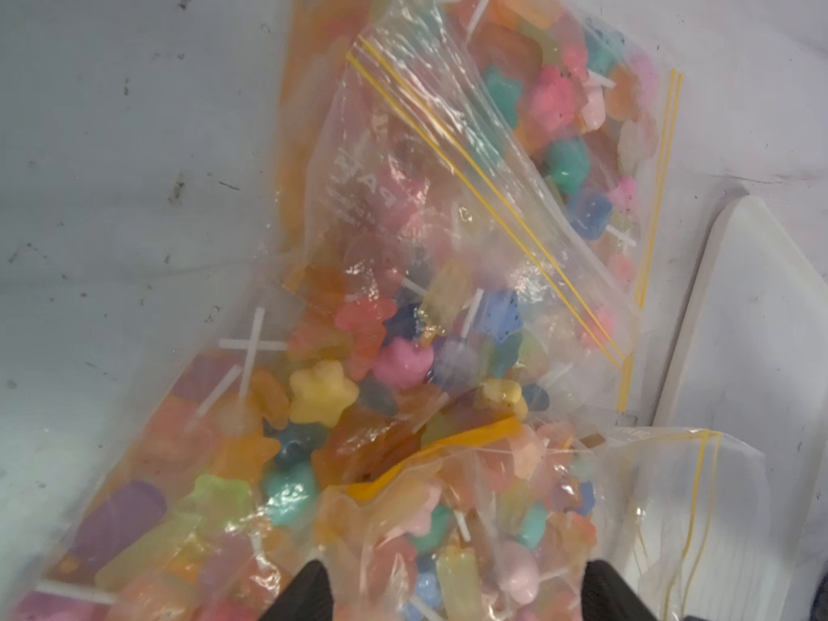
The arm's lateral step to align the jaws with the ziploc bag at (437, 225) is 0.4 inches to the left.
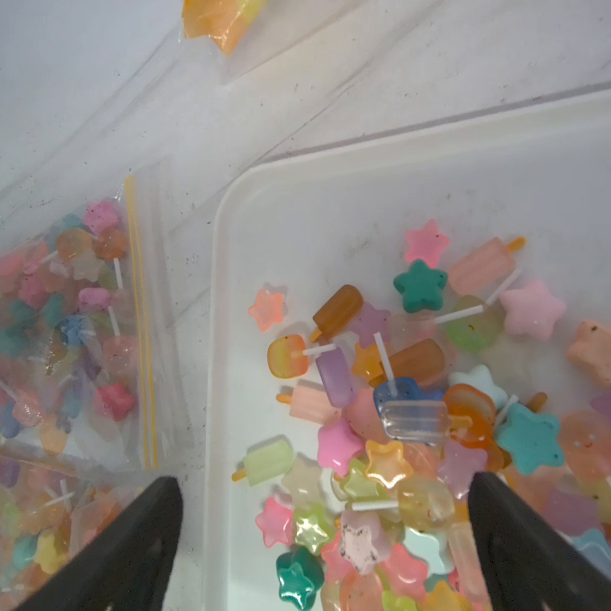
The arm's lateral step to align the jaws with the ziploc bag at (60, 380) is 7.1 inches to the left.
